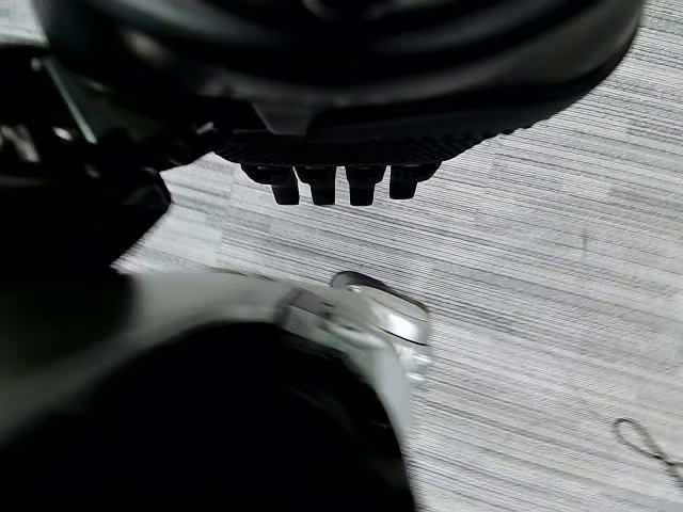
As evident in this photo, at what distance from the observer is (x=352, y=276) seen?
20.54 inches

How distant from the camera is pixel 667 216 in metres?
0.509

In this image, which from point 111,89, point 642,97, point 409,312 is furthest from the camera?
point 642,97

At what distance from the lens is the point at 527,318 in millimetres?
553

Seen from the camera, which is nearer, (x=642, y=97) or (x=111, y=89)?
(x=111, y=89)

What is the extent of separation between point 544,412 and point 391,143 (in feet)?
2.152

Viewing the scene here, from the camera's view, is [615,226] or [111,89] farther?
[615,226]

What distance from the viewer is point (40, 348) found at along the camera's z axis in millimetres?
62

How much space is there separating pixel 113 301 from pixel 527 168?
2.033ft

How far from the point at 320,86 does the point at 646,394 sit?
0.733m

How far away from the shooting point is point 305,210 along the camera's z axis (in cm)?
62.0

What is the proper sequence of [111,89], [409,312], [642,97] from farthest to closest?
[642,97] → [409,312] → [111,89]

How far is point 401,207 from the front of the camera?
23.08 inches

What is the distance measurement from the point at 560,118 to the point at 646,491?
2.107 ft

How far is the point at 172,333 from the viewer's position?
0.269ft

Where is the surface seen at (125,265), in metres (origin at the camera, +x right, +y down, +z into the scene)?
(-0.465, -0.002, 0.699)

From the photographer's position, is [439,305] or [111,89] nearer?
[111,89]

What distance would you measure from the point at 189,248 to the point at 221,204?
0.115 metres

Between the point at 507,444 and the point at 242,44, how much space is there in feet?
2.294

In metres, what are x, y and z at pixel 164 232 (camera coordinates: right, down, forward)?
(-0.368, -0.072, 0.678)

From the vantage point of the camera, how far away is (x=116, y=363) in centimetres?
7.0

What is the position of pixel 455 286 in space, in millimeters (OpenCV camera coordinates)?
(205, 36, 573)

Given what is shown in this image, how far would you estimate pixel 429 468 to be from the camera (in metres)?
0.595
